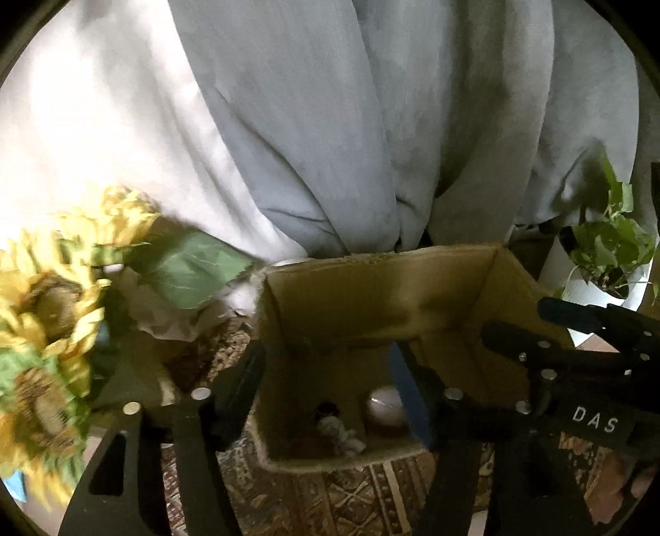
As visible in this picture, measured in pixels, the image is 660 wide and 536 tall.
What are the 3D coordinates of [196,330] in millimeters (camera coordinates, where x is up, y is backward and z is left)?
(-70, -310, 178)

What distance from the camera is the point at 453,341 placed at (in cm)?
28.5

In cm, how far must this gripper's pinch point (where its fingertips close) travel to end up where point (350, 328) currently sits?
12.9

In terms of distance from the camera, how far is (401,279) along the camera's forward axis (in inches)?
8.36

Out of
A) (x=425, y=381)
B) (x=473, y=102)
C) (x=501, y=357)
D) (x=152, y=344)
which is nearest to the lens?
(x=425, y=381)

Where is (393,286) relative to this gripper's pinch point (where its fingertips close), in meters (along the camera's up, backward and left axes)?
(0.028, -0.087, -0.059)

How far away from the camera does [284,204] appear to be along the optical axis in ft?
0.93

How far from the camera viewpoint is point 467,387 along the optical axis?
0.24 m

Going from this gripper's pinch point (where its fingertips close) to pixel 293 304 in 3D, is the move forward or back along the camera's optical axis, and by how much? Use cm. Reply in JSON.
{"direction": "forward", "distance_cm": 8.6}

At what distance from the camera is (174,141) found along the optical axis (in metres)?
0.16

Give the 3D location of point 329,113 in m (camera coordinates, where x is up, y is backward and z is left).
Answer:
(0.111, -0.144, -0.002)

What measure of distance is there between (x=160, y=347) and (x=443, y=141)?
43.1cm

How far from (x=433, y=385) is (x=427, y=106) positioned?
199 mm

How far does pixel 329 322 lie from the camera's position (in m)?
0.24

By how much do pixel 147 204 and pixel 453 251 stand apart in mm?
257

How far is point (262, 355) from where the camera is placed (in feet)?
0.36

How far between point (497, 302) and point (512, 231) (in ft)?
0.65

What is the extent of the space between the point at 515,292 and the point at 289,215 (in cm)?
26.3

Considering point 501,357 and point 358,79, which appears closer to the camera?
point 358,79

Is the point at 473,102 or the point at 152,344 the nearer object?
the point at 473,102

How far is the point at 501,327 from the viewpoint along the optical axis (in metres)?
0.11

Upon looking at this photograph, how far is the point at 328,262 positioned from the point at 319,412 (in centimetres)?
15.2

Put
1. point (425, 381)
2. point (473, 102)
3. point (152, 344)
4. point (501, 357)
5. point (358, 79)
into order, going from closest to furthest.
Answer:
point (425, 381)
point (358, 79)
point (473, 102)
point (501, 357)
point (152, 344)

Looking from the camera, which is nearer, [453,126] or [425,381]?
[425,381]

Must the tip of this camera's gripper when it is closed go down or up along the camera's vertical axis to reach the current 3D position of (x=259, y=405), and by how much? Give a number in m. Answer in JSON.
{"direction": "down", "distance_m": 0.033}

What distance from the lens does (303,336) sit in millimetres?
255

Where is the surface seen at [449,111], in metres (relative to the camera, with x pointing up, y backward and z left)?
(0.150, -0.171, -0.109)
